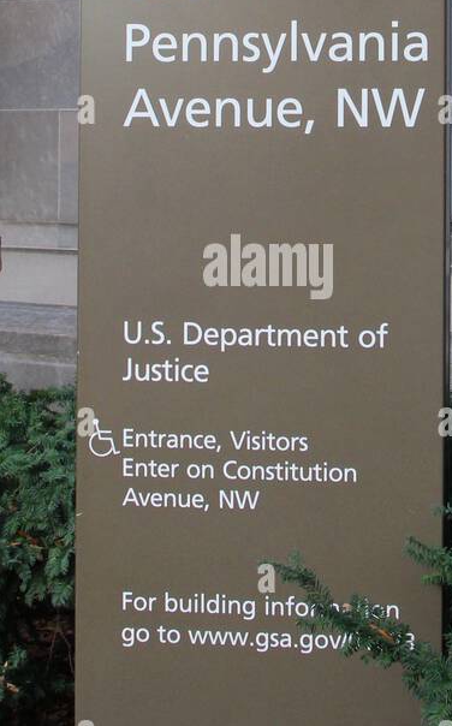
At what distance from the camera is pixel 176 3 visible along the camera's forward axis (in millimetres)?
3888

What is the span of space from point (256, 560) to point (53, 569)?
33.2 inches

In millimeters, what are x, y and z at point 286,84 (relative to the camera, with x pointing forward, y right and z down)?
(3848, 149, -685)

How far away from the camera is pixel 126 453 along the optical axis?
13.1ft

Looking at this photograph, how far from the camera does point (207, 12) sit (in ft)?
12.7

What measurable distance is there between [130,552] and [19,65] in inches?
299

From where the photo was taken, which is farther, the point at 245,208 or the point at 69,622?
the point at 69,622

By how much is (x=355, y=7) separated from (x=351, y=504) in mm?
1215

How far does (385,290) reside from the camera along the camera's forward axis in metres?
3.84

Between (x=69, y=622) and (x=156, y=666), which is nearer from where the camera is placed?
(x=156, y=666)

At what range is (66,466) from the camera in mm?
4864

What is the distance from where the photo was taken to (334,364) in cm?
388

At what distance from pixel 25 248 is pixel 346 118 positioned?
738cm

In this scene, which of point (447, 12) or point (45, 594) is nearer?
point (447, 12)

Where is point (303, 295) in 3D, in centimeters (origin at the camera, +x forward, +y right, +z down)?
(388, 19, -17)

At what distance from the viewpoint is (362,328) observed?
12.6 ft

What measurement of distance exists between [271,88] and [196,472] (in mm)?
975

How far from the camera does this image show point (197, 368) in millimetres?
3954

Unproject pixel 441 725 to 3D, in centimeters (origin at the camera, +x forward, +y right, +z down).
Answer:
(317, 43, 73)

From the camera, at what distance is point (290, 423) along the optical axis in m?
3.90

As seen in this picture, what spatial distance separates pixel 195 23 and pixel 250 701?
1694 millimetres
